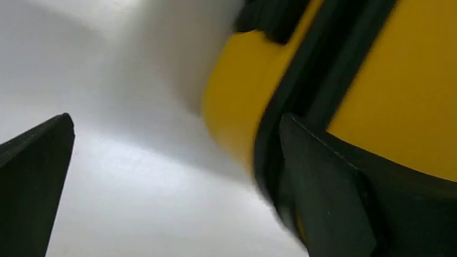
Question: If the gripper moves 5 cm in the direction it points, is it still short of the suitcase at x=344, y=99, or not? Write 1 for yes and 0 for no.
Answer: 0

Question: In this wrist-cam shot, is the suitcase at x=344, y=99 on the left or the right side of the fingers?
Answer: My answer: right.

